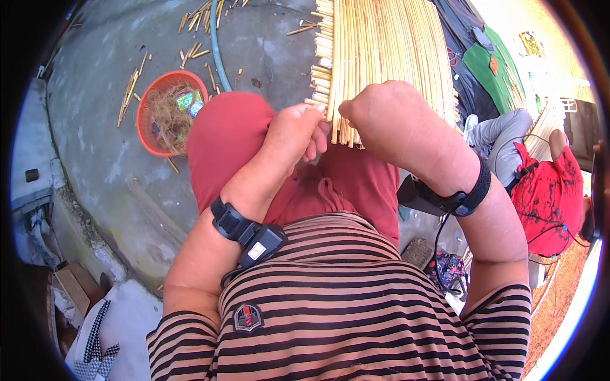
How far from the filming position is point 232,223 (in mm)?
214

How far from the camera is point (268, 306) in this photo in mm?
150

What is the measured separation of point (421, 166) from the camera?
5.61 inches

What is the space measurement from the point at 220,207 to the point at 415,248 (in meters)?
0.859

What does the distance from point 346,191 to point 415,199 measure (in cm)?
19.3

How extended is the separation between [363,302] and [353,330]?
0.032 m

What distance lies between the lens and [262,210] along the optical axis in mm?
245

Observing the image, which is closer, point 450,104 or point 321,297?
point 321,297

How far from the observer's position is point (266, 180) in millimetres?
218

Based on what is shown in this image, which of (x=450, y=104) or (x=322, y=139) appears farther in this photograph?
(x=450, y=104)

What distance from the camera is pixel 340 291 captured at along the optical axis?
0.173 m

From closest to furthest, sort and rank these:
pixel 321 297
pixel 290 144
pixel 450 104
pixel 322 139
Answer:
pixel 321 297, pixel 290 144, pixel 322 139, pixel 450 104

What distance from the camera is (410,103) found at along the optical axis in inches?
5.64

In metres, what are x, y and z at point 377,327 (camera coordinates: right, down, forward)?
(0.062, 0.126, 0.138)

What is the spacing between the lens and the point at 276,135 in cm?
21.8

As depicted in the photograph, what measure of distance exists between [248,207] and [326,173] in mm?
216

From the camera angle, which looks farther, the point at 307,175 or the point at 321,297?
the point at 307,175

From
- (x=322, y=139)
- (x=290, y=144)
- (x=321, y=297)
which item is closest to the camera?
(x=321, y=297)

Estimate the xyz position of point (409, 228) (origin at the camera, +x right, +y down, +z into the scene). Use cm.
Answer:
(47.7, 18.1, 83.8)

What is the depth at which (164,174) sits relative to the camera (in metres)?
0.560

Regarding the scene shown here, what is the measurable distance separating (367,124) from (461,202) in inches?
4.39

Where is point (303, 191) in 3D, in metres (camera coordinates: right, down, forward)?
(-0.012, 0.003, 0.372)

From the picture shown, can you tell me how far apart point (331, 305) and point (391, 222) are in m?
0.274
